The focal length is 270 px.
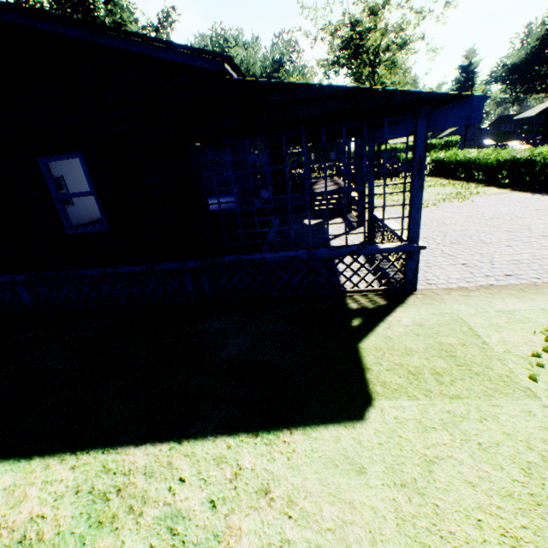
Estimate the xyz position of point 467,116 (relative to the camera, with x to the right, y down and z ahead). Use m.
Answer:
(3.03, -2.48, 4.30)

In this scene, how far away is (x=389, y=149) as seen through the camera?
58844mm

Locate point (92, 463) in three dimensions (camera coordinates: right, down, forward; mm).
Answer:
(-2086, 2185, 3156)

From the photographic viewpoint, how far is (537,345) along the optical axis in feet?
13.3

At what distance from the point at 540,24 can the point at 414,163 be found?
116833 millimetres

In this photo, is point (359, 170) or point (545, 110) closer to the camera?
point (359, 170)

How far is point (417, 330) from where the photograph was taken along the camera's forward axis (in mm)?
4703

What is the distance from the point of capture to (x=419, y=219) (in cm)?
534

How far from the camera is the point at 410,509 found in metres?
2.41

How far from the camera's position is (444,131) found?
68062 millimetres

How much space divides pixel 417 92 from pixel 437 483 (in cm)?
500

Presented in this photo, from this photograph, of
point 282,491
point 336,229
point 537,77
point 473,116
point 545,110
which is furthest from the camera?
point 537,77

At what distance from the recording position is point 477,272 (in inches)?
252

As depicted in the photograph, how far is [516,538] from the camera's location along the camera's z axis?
2.16 meters

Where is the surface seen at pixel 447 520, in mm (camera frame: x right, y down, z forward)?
(1463, 2078, 2312)

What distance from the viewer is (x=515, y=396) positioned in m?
3.32

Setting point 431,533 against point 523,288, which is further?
point 523,288

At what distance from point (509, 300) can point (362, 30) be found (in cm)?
4137

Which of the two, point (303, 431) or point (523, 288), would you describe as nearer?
point (303, 431)

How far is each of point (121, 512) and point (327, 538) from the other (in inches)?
77.4

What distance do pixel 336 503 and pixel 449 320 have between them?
3670 mm

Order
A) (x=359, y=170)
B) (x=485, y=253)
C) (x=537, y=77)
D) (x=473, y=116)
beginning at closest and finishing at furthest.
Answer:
(x=473, y=116), (x=485, y=253), (x=359, y=170), (x=537, y=77)

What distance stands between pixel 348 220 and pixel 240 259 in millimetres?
8281
